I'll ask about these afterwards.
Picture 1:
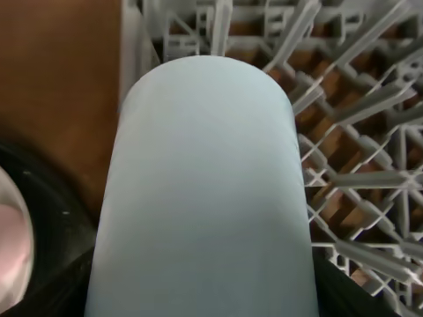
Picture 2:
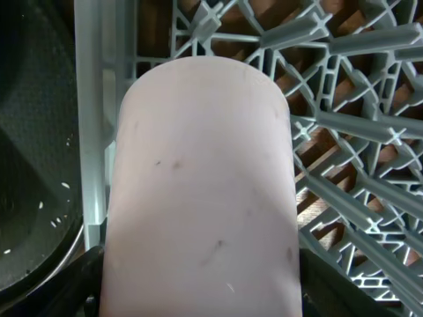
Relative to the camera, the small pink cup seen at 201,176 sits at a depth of 7.6 centimetres.
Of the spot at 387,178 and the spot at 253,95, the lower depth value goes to the spot at 253,95.
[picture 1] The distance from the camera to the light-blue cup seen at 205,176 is 7.4 centimetres.
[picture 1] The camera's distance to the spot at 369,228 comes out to 24.9 centimetres.
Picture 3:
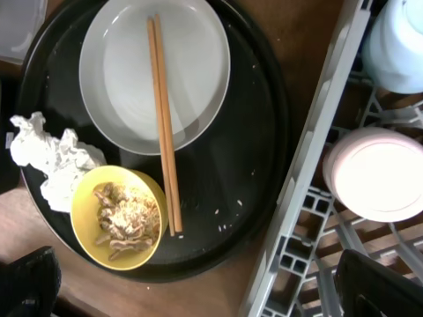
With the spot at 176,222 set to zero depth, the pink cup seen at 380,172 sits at -11.5 centimetres.
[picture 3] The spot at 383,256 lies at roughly 28.1 centimetres from the camera.
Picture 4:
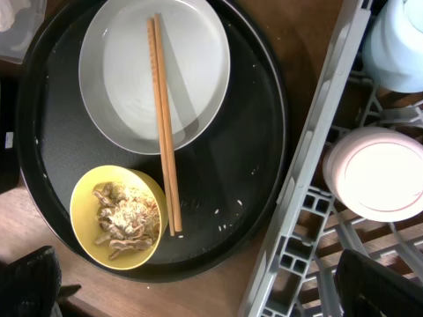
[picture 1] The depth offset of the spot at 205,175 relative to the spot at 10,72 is -18.4 centimetres.
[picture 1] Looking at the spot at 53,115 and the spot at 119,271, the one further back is the spot at 53,115.
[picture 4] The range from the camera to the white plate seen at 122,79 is 34.2 centimetres.
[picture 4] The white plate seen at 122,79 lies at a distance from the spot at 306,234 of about 27.4 centimetres.
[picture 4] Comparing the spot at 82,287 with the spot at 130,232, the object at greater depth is the spot at 82,287.
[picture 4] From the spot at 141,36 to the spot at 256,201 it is 23.1 centimetres.
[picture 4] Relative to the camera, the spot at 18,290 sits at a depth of 7.2 centimetres.
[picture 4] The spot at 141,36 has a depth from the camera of 32.8 centimetres.
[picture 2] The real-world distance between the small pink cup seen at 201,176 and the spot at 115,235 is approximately 3.0 centimetres.
